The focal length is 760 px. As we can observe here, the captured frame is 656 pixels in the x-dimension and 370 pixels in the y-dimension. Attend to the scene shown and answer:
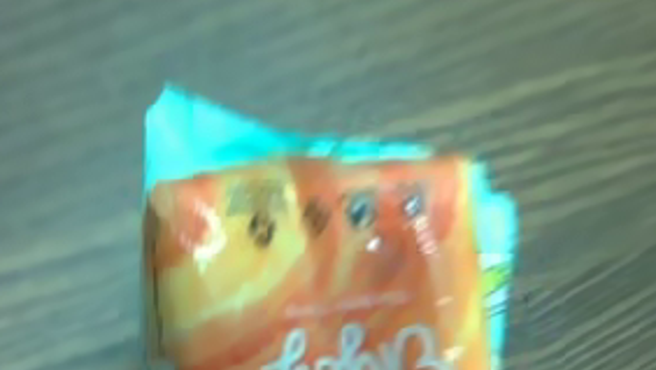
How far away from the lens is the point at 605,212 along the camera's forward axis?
0.890 feet

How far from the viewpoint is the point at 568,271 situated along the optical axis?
264 millimetres

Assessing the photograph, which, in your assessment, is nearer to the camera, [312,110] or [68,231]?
[68,231]

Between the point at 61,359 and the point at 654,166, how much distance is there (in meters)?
0.218

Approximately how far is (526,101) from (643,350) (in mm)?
101

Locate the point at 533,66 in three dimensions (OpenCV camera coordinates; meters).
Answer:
(0.078, -0.045, 0.280)

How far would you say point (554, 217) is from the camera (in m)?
0.268

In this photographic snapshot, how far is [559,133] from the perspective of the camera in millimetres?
276

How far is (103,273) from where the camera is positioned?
0.794 ft

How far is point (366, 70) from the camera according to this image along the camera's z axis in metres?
0.270

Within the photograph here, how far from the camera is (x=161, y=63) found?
10.22 inches

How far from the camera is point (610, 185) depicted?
274 mm

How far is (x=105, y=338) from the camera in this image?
23.8 cm

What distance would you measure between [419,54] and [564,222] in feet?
0.263

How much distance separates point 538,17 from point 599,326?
0.119 m

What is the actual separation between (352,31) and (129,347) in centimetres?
13.0

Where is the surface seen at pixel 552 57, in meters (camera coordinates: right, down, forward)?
(0.085, -0.049, 0.282)

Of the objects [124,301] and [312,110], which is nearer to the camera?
[124,301]

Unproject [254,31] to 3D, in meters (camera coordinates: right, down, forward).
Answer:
(-0.024, -0.052, 0.267)

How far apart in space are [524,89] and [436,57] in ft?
0.116
